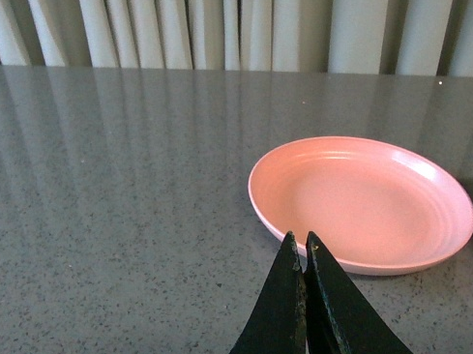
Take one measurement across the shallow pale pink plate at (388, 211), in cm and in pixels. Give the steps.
Real size ≈ 18.8 cm
Edge pixels: (253, 169), (467, 240)
Size in pixels = √((467 − 253)² + (240 − 169)²) = 225 px
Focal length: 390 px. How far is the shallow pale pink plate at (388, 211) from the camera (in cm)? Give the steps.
Depth = focal length × real size / size in pixels = 390 × 18.8 / 225 = 32.6 cm
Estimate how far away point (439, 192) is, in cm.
36.0
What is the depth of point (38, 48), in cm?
74.3
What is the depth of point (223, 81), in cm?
68.0
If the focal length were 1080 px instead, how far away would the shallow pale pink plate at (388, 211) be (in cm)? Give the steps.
Depth = focal length × real size / size in pixels = 1080 × 18.8 / 225 = 90.2 cm
